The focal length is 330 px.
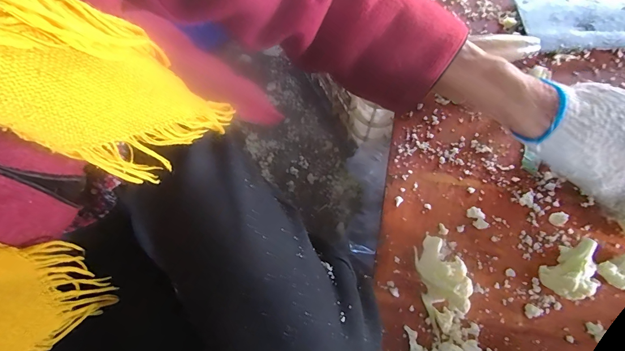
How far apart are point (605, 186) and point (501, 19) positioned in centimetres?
21.0

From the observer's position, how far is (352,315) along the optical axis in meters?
0.221

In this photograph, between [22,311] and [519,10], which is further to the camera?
[519,10]

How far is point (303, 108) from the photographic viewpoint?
73.8cm

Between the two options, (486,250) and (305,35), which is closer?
(305,35)

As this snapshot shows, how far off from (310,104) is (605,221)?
0.547 m

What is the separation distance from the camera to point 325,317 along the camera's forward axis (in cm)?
21.0

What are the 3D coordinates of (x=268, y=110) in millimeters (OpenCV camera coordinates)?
(-98, -145, 741)

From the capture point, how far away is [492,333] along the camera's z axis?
289 millimetres

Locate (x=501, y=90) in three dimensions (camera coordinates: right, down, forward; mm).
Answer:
(142, -64, 251)

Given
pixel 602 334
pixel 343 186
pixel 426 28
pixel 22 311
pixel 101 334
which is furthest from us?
pixel 343 186

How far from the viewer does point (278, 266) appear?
0.718ft

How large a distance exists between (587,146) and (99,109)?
0.302 meters

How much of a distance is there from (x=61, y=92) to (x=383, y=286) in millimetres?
272

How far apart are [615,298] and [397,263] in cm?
19.0

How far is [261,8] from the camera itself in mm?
235

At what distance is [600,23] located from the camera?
35.3cm

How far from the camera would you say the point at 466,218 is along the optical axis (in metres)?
0.313

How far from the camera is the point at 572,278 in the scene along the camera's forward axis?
267 mm

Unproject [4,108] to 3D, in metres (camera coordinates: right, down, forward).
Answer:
(-0.096, -0.021, 0.104)

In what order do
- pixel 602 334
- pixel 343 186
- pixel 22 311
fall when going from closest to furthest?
pixel 22 311 → pixel 602 334 → pixel 343 186

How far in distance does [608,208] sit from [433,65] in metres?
0.189
